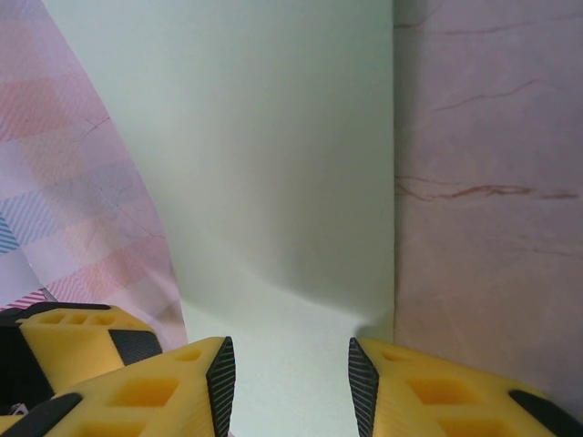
distance, fingertips to the sheet at pixel (x=273, y=164): 49 millimetres
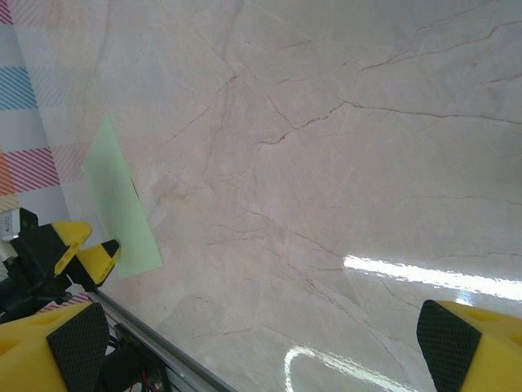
distance, fingertips to the sheet at pixel (x=118, y=196): 385 millimetres
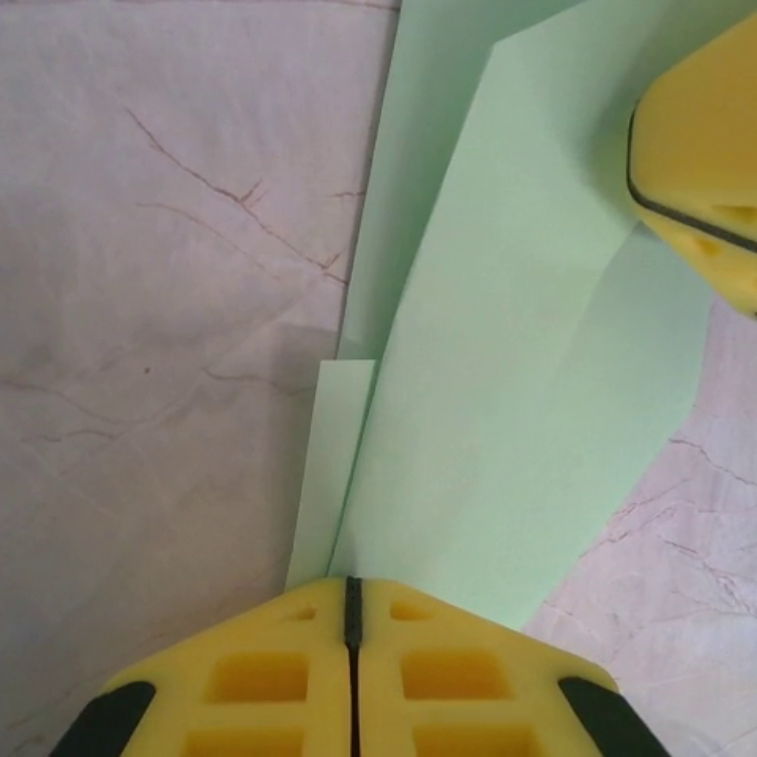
distance, fingertips to the paper at pixel (x=514, y=363): 49 millimetres
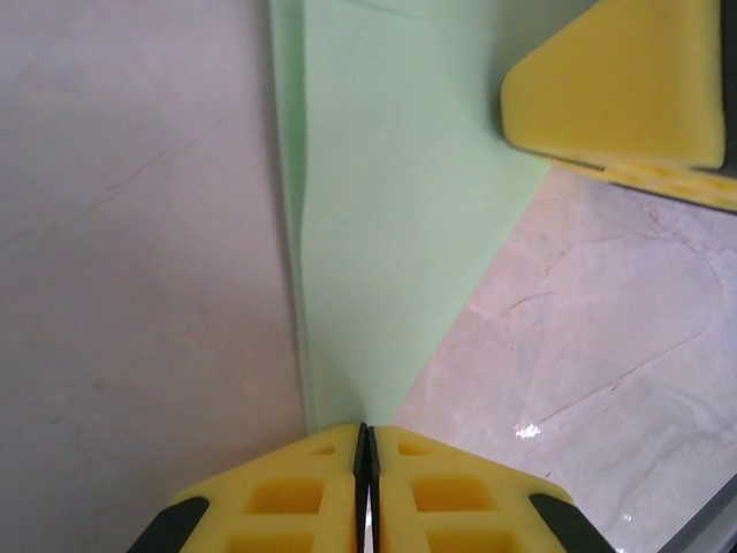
distance, fingertips to the paper at pixel (x=392, y=207): 49 millimetres
